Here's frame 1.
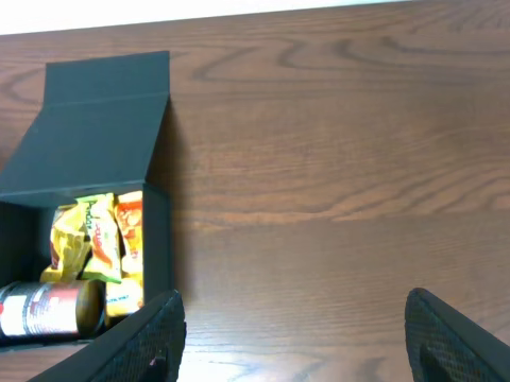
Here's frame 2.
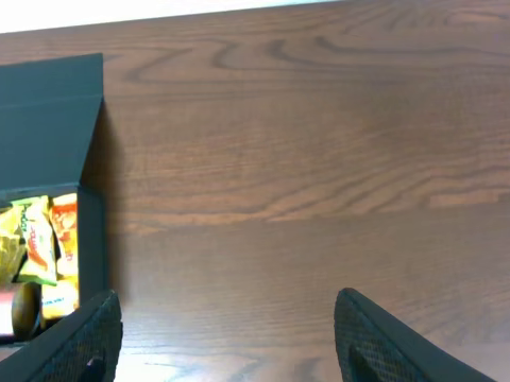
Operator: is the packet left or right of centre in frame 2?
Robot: left
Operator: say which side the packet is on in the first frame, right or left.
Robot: left
